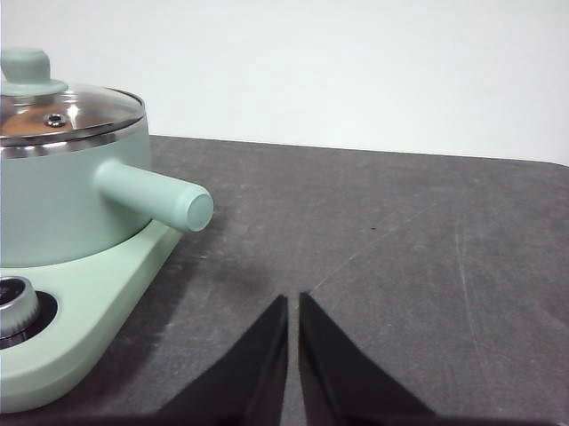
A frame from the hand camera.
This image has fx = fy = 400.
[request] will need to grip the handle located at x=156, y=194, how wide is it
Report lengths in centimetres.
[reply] roughly 2.8 centimetres
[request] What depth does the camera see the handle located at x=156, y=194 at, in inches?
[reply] I'd estimate 9.9 inches.
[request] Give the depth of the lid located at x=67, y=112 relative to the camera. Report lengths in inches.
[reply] About 10.8 inches from the camera.
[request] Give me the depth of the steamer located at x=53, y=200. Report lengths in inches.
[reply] Approximately 10.4 inches.
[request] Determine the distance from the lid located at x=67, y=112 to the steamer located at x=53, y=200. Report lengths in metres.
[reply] I get 0.061 metres.
